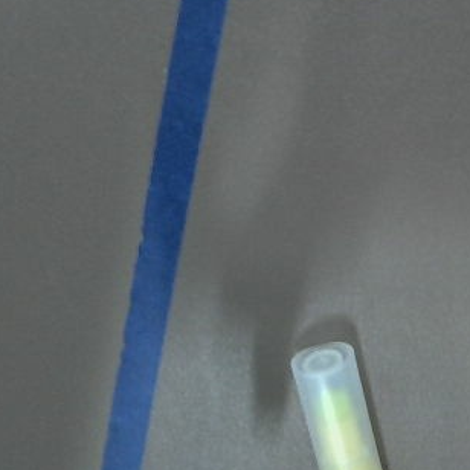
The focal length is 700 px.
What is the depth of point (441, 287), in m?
0.174
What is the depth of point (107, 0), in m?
0.154
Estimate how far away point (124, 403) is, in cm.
18.1
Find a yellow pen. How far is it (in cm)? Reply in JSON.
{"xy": [327, 376], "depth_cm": 16.9}
